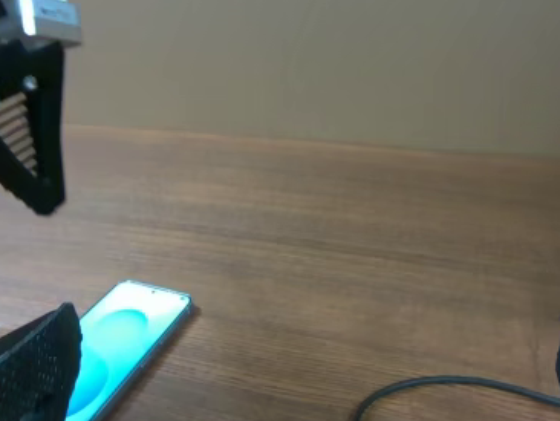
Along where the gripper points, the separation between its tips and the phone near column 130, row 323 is 19.6 centimetres.
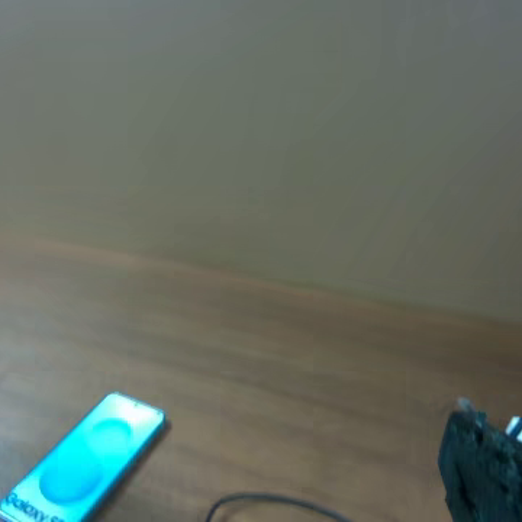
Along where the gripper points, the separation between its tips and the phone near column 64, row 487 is 19.3 centimetres.
